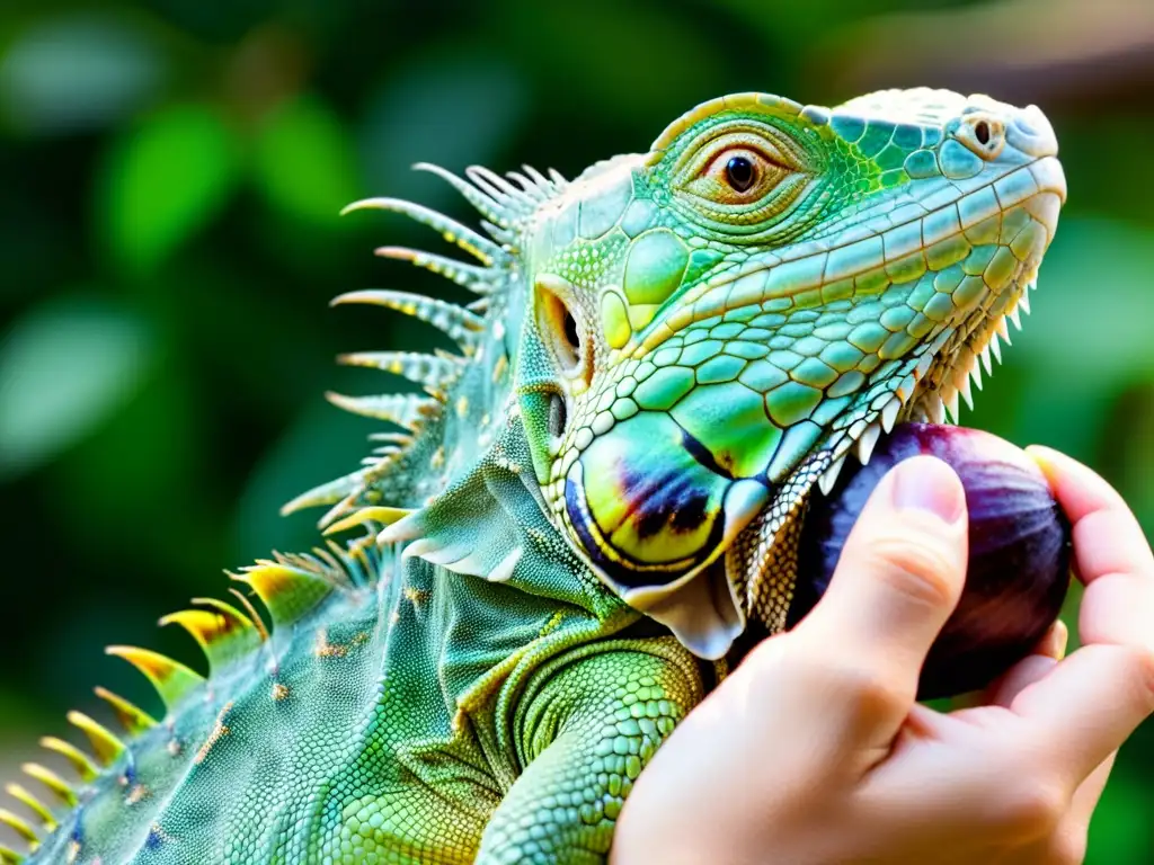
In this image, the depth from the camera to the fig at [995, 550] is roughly 377 millimetres.
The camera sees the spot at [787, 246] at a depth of 395 millimetres.
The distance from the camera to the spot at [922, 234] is 387 millimetres.
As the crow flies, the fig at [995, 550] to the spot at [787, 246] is 76 millimetres.
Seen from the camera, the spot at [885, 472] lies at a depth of 381 millimetres.
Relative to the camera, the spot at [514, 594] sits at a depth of 420 millimetres.
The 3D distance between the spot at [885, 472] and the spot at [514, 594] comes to 89 millimetres.
